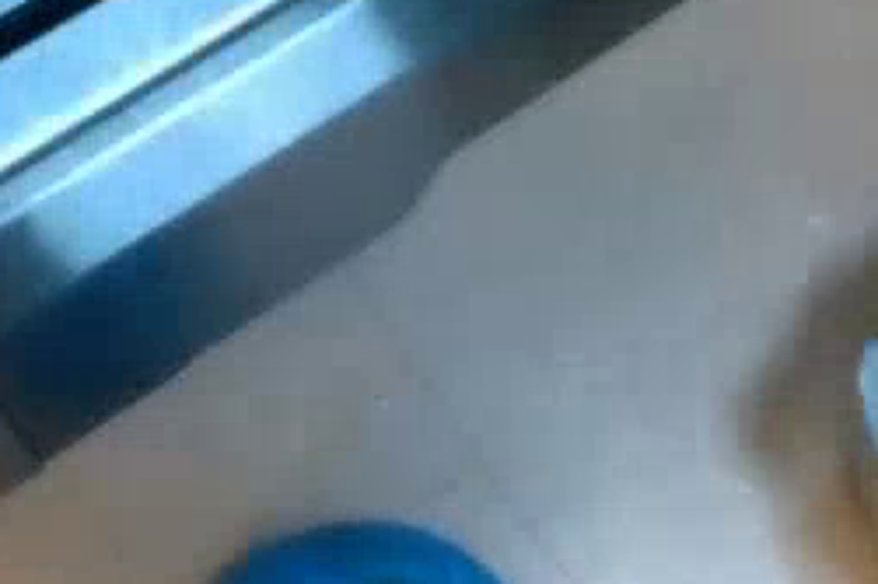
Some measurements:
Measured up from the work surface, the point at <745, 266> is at 0.000 m.
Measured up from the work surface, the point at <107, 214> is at 0.055 m.
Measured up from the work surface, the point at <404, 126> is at 0.041 m.
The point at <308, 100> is 0.054 m above the work surface.
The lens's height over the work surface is 0.294 m.
